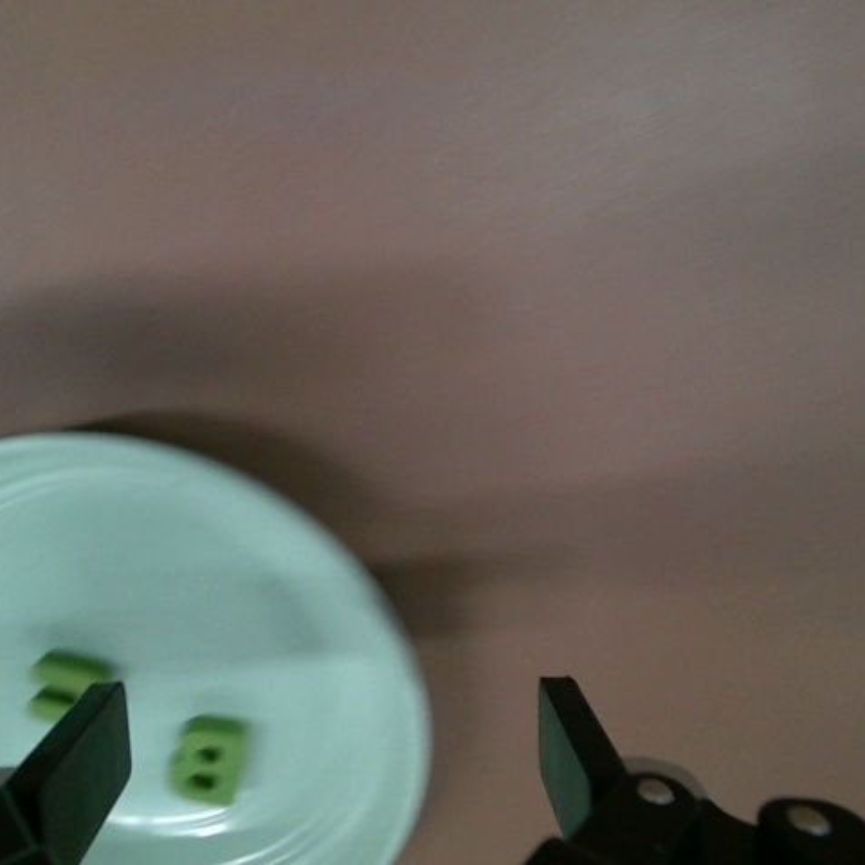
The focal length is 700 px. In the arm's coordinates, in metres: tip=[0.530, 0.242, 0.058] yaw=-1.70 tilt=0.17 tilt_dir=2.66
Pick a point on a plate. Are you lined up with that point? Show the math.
Plate: pixel (134, 554)
Where the gripper would land: (352, 585)
Gap right in the image ≈ -0.070 m
Gap up in the image ≈ 0.008 m
Image right, in the arm's axes = (cos(yaw), sin(yaw)) = (cos(-1.70), sin(-1.70)) = (-0.129, -0.992)
Image up, in the arm's axes = (-sin(yaw), cos(yaw)) = (0.992, -0.129)
Move = gap right · image right + gap up · image up = -0.070 · (-0.129, -0.992) + 0.008 · (0.992, -0.129) = (0.017, 0.068) m
New position = tip + move = (0.530, 0.242) + (0.017, 0.068) = (0.547, 0.310) m
Length of the move = √(0.017² + 0.068²) = 0.070 m
Lined up (within 0.02 m)? 0.070 ≥ 0.02, so no
